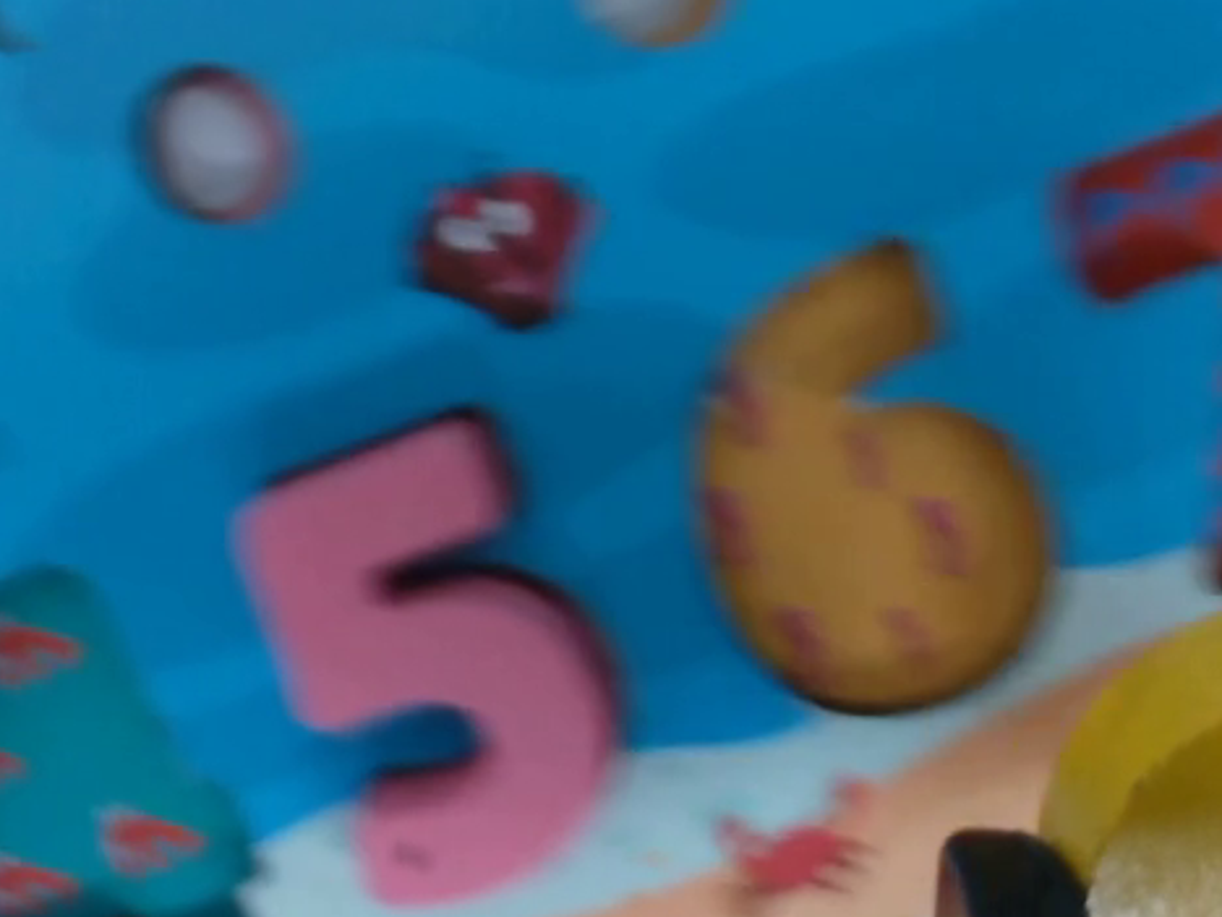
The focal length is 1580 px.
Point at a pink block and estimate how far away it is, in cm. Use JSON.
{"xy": [372, 646], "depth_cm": 13.5}
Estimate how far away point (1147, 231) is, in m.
0.135
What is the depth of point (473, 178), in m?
0.135
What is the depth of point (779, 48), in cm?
13.3
